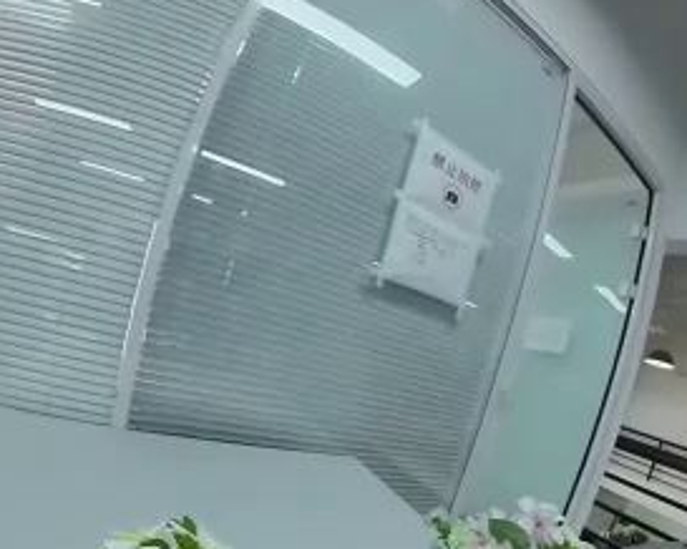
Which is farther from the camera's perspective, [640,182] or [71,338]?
[640,182]

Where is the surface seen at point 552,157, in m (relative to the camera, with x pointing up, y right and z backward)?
(0.479, 0.771, -1.360)

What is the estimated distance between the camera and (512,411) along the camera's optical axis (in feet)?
4.33

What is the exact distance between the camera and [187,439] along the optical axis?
2.508 feet

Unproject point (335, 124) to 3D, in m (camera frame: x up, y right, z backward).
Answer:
(0.391, -0.022, -1.011)

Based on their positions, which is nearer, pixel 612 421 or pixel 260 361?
pixel 260 361

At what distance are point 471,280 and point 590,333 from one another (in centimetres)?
87.3

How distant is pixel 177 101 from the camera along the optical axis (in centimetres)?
84.6

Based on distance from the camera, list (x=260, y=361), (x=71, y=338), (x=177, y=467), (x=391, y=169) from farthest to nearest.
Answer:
1. (x=391, y=169)
2. (x=260, y=361)
3. (x=71, y=338)
4. (x=177, y=467)

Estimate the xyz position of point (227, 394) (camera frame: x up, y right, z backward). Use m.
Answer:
(-0.275, -0.282, -0.861)

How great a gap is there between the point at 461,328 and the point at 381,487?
0.58 metres

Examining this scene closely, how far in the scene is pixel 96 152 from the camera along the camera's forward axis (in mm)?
770

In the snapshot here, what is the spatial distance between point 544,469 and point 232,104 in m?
1.85

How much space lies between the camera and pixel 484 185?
1.19 m

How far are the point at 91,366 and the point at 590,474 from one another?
2166 mm

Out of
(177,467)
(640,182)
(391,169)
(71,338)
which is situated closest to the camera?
(177,467)

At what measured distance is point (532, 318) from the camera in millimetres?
1366

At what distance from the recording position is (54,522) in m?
0.35

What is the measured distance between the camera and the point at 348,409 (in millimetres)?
992

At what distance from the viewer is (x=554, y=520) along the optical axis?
0.34m

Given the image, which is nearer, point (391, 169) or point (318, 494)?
point (318, 494)

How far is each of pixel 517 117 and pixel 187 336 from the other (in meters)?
1.27

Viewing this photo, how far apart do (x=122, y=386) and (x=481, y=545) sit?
2.524 feet
